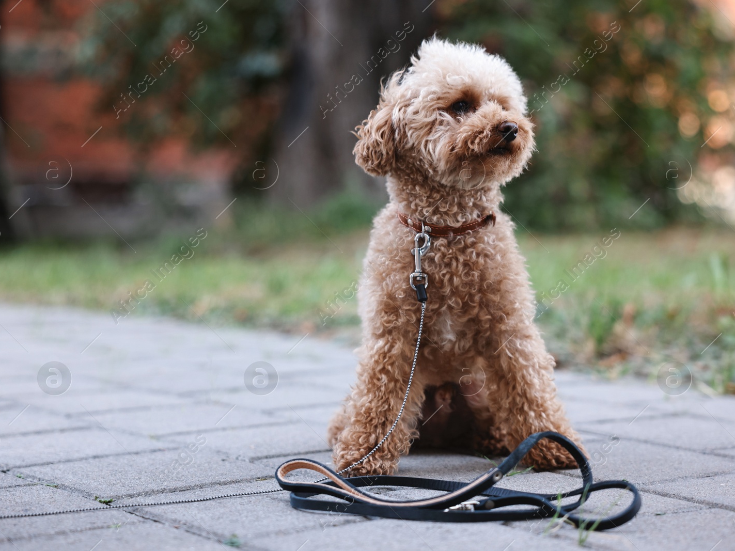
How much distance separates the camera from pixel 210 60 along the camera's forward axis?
38.6 ft

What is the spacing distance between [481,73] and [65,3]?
1352cm

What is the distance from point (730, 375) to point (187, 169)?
38.4ft

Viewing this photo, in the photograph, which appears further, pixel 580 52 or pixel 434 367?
pixel 580 52

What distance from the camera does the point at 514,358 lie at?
9.35 ft

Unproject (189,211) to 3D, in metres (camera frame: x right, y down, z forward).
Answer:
(-2.79, -1.00, 13.45)

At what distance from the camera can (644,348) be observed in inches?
193

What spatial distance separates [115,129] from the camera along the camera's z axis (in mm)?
12964

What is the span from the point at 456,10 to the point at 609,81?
2.44 m

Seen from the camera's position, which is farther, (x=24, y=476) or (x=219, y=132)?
(x=219, y=132)

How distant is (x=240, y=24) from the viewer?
39.7 feet

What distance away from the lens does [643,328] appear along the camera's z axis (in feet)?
16.9

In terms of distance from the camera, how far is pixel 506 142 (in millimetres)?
2742

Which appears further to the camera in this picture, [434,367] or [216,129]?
[216,129]

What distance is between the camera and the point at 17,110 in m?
15.4

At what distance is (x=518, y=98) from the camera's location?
303 cm

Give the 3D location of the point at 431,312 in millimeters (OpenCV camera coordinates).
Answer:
(210, 122, 2809)

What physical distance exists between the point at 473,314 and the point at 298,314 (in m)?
3.87

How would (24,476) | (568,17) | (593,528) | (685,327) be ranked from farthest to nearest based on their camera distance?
1. (568,17)
2. (685,327)
3. (24,476)
4. (593,528)

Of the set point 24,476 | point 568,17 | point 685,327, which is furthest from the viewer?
point 568,17

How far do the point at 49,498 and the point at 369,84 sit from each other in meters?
8.85

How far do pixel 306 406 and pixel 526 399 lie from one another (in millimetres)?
1360

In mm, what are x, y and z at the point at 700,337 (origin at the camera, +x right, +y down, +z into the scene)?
(1933, 362, 4987)
